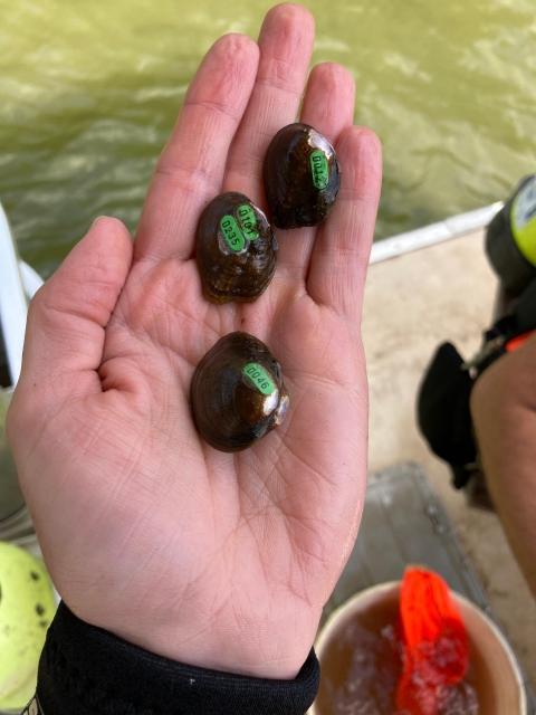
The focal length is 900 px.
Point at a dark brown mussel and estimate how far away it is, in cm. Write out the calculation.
Location: (238, 392)
Edge pixels: (230, 450), (246, 333)
Size in pixels = sqrt((246 - 230)^2 + (450 - 333)^2) = 118 px
True size ≈ 3.6 cm
Depth = focal length * true size / size in pixels = 900 * 3.6 / 118 = 27.5 cm
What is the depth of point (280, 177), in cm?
31.3
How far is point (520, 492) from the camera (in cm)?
30.0
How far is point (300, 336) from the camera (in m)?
0.29
